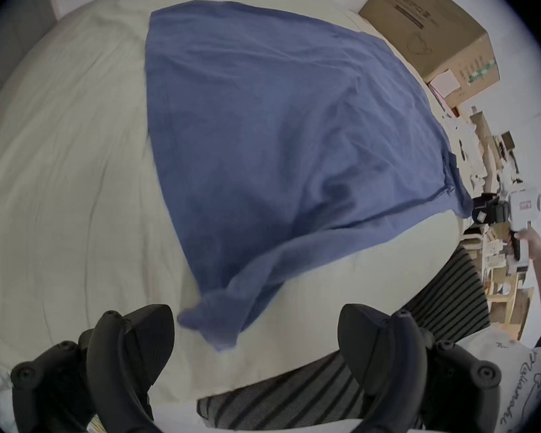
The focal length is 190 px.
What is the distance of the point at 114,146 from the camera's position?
108 millimetres

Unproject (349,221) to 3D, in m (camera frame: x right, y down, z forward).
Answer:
(0.073, 0.004, 0.164)

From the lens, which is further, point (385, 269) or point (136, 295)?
point (385, 269)

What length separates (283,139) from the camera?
0.528 ft

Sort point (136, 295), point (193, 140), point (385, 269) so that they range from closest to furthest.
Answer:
point (136, 295)
point (193, 140)
point (385, 269)

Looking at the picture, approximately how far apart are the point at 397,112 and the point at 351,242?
26.6cm

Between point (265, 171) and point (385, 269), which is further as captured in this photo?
point (385, 269)

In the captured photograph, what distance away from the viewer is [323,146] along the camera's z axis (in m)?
0.172

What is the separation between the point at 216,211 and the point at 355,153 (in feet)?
0.499

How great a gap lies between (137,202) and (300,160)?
0.135 metres

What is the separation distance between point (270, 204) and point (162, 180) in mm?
86

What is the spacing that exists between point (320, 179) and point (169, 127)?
14.0cm

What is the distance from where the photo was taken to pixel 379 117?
0.210 metres

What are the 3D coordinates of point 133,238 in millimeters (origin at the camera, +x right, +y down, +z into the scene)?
(-97, 15, 109)

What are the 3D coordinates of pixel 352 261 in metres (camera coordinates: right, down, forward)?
(0.082, 0.044, 0.173)

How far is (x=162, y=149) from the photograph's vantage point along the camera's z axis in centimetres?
12.8

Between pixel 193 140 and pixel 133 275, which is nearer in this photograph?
pixel 133 275

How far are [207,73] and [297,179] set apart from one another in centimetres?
13.8

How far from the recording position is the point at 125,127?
0.113 m

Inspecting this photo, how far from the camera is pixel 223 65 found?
0.150 m

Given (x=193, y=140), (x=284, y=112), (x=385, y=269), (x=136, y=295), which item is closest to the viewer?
(x=136, y=295)

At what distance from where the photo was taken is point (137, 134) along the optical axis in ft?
0.386

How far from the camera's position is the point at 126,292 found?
10.2 cm
